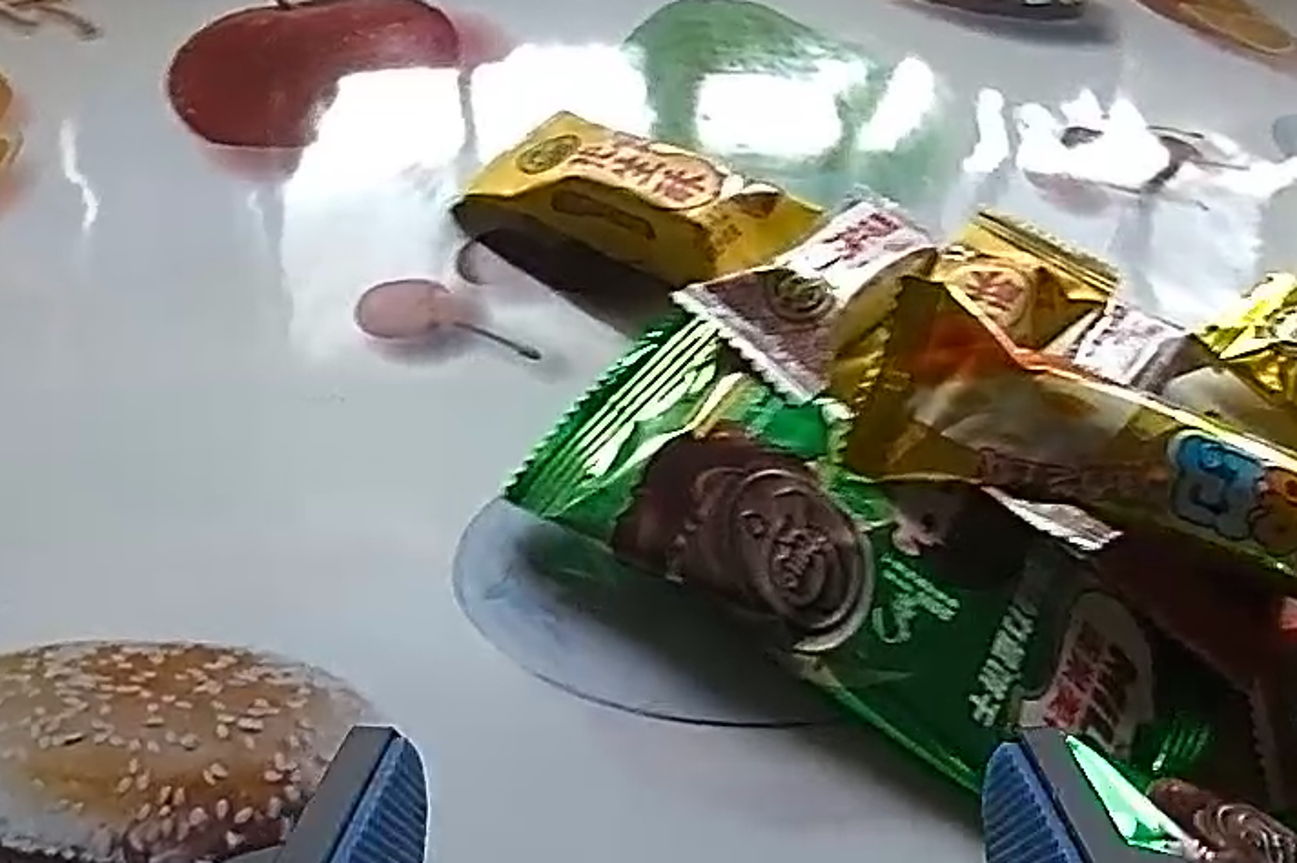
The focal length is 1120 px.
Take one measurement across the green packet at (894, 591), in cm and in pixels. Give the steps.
Physical size ~ 12.7 cm
Edge pixels: (585, 395), (1182, 774)
Apparent size = sqrt((1182 - 585)**2 + (774 - 395)**2) = 707 px
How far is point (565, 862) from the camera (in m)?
0.162
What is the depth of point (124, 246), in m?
0.231
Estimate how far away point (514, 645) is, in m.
0.184
